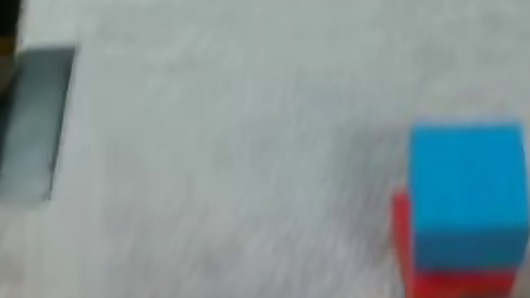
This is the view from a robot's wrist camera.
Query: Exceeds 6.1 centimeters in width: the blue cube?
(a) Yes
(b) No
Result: b
